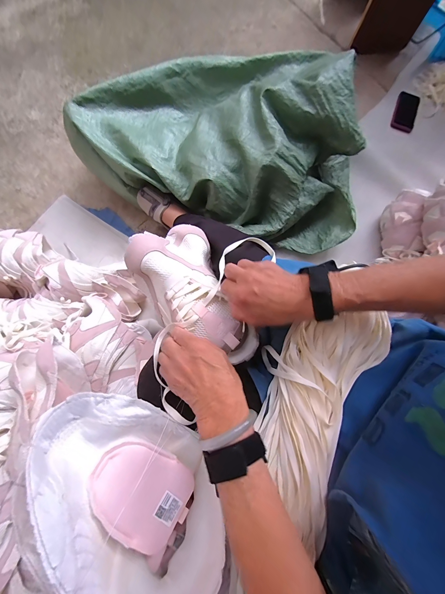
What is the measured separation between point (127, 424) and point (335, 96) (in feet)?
2.71

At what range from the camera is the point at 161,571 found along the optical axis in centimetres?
30.5

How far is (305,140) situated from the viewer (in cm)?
68.1

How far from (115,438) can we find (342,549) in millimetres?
275

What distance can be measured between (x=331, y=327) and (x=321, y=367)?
5.5 cm

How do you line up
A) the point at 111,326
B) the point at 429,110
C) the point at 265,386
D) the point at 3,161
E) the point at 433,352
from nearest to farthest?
1. the point at 433,352
2. the point at 265,386
3. the point at 111,326
4. the point at 3,161
5. the point at 429,110

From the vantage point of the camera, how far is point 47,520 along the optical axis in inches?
7.57

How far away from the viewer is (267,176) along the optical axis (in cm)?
63.8

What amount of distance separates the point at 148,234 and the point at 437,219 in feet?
2.26

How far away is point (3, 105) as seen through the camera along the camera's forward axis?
35.72 inches

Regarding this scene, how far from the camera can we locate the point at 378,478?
23.3cm

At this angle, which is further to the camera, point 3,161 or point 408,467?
point 3,161

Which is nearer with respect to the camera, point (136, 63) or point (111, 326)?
point (111, 326)

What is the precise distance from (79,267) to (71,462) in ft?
1.54

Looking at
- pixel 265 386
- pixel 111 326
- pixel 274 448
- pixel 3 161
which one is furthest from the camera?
pixel 3 161

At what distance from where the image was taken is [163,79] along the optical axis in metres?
0.69

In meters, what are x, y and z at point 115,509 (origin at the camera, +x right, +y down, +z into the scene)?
(-0.109, 0.216, 0.247)

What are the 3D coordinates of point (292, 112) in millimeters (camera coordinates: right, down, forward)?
(183, -482, 636)

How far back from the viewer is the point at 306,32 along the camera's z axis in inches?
42.66

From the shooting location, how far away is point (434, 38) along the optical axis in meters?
1.00

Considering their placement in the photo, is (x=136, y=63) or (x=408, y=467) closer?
(x=408, y=467)

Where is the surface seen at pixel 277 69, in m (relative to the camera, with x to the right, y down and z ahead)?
(0.172, -0.711, 0.763)

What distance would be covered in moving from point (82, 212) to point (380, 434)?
0.93 metres
